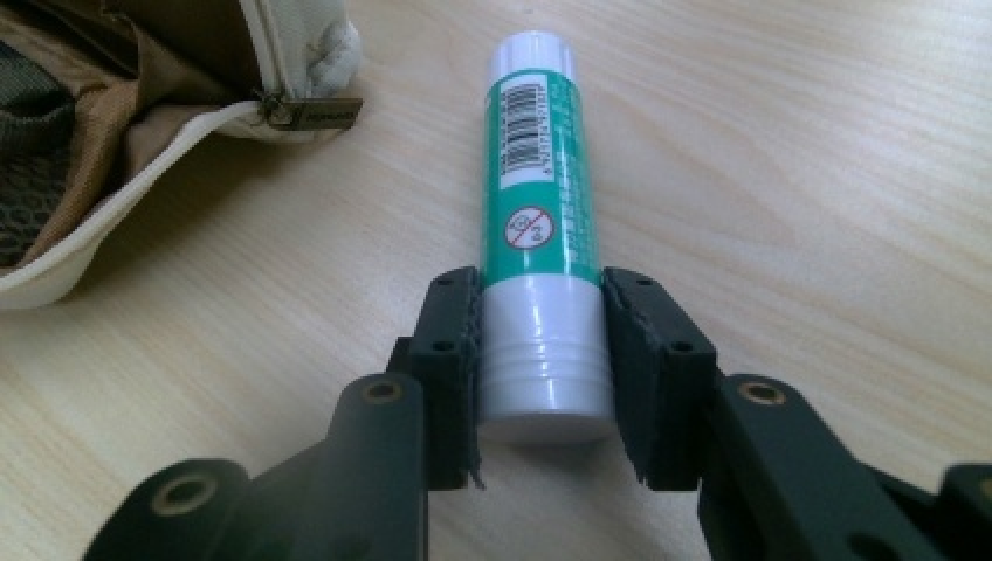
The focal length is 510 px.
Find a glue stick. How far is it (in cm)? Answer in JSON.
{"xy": [546, 379], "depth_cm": 8.0}
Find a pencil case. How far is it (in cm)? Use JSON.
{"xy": [136, 75], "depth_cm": 10.7}
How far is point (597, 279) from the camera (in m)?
0.094
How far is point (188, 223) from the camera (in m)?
0.133
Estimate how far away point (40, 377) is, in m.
0.112
